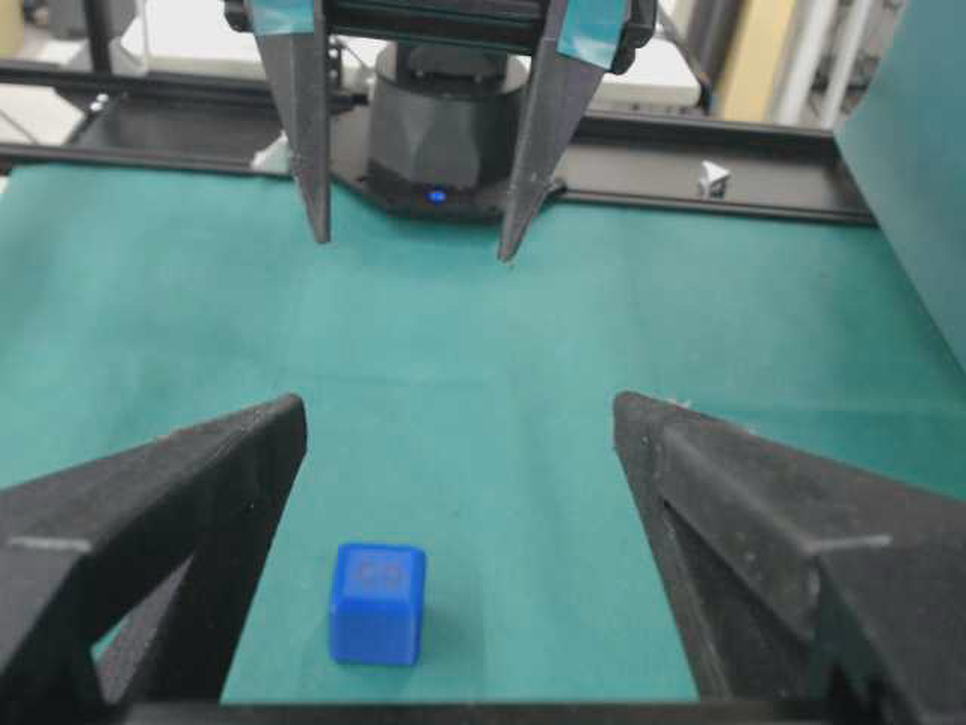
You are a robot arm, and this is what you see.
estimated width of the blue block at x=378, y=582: 38 mm
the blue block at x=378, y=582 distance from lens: 405 mm
